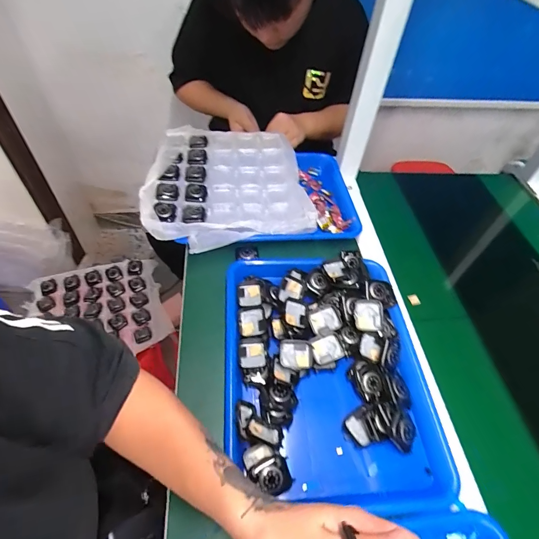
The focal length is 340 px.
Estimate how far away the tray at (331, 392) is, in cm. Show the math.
Edge pixels: (318, 258), (318, 501)
Real size ≈ 32.1 cm
Size in the image = 501 - 258 = 243 px
Depth = focal length · real size / size in the image = 340 · 32.1 / 243 = 44.9 cm
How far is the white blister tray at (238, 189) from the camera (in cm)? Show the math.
Edge pixels: (139, 207), (315, 207)
Real size ≈ 33.3 cm
Size in the image = 315 - 139 = 176 px
Depth = focal length · real size / size in the image = 340 · 33.3 / 176 = 64.3 cm
